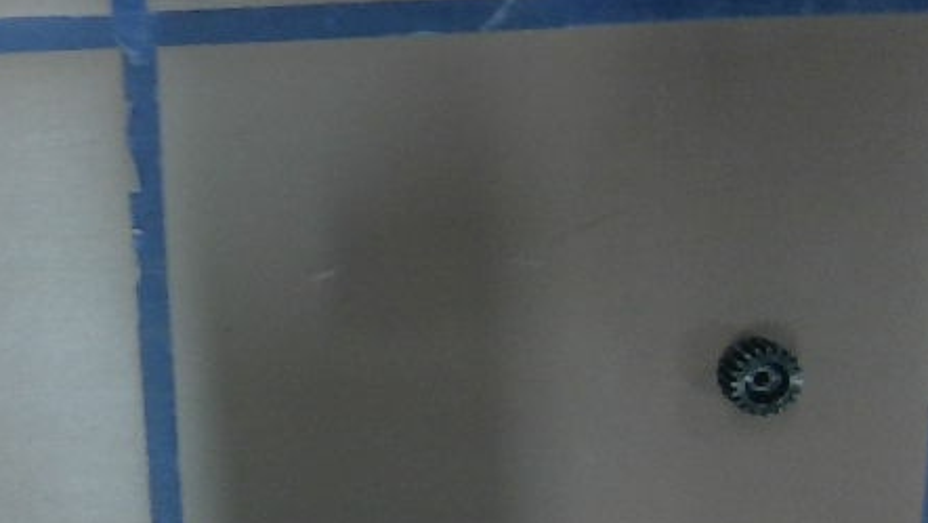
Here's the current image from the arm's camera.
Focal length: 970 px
**Question:** Compute the depth of the small black toothed bearing gear at pixel <758, 372> in camera coordinates. (Unit: centimetres)
**Answer:** roughly 29.2cm

**Question:** Confirm or deny: the small black toothed bearing gear at pixel <758, 372> is wider than 1cm.
**Answer:** yep

